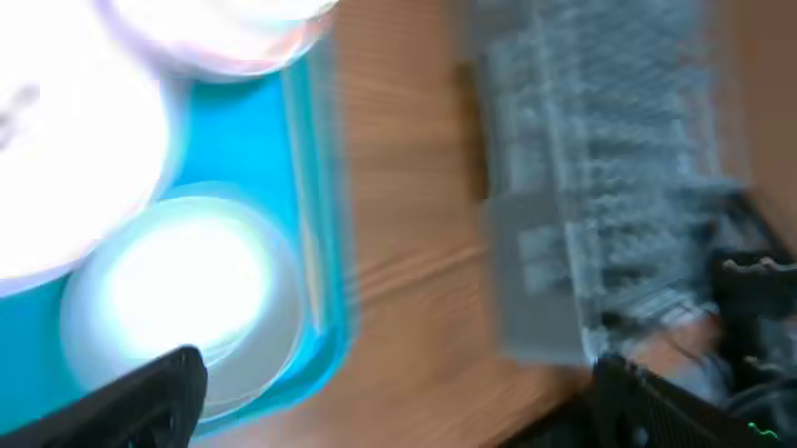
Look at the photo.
1. Do we move right or left to line up with the teal tray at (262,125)? Answer in JSON.
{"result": "left"}
2. Still short of the teal tray after the jaws advance 0.092 m straight ahead? Answer in JSON.
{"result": true}
